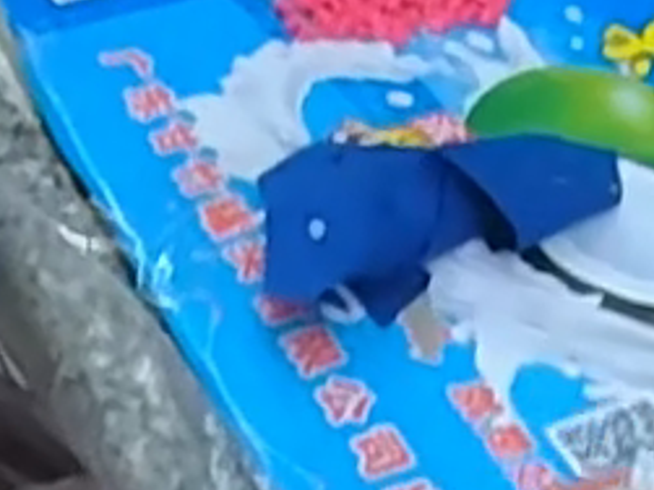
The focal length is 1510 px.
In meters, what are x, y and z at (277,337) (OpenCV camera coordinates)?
(-0.014, 0.026, 0.422)

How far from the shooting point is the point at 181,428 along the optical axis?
40.8 centimetres

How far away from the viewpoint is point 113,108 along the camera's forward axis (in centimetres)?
48.5

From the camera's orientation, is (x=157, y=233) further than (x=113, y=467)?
Yes

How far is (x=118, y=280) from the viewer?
1.452 ft

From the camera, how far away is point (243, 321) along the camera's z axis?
42.6 cm

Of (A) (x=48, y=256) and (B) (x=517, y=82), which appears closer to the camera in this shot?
(A) (x=48, y=256)

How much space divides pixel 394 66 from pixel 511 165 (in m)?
0.081

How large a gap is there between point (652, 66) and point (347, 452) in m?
0.201

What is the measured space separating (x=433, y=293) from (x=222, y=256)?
62mm

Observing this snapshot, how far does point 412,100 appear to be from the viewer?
50.0cm

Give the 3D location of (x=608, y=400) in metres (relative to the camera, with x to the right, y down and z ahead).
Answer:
(0.077, 0.043, 0.420)

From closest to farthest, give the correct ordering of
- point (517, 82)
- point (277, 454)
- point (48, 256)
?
point (277, 454), point (48, 256), point (517, 82)

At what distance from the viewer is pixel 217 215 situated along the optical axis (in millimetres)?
453

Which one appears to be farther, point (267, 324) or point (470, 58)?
point (470, 58)

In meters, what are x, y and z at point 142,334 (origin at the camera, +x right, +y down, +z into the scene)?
(-0.053, 0.026, 0.427)

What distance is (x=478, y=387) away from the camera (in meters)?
0.418

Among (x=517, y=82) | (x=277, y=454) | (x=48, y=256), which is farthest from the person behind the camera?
(x=517, y=82)

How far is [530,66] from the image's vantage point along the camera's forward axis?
20.28 inches

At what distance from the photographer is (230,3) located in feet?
1.713

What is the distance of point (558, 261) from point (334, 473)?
0.106 meters

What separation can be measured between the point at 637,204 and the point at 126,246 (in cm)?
15.8

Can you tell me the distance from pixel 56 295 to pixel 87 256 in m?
0.017
